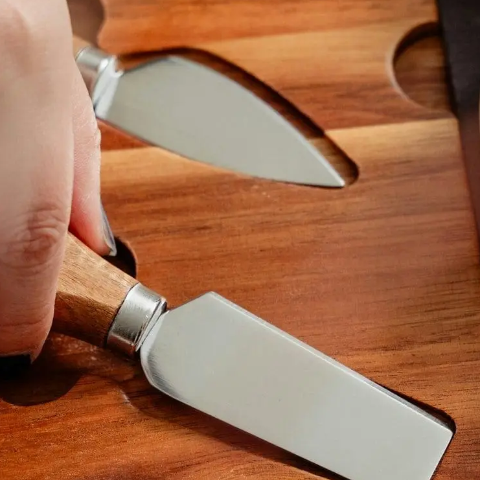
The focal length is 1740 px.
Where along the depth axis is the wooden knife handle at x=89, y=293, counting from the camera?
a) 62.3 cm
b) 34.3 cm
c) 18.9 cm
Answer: b)
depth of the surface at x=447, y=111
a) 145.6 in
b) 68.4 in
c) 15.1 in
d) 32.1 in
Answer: c)
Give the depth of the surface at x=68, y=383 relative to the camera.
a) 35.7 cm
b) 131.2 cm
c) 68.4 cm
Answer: a)
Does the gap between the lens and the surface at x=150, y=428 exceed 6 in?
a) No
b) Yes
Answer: b)
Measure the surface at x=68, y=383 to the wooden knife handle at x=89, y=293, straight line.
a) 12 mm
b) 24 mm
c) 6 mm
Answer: b)
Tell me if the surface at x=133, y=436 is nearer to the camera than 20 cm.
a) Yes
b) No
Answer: b)
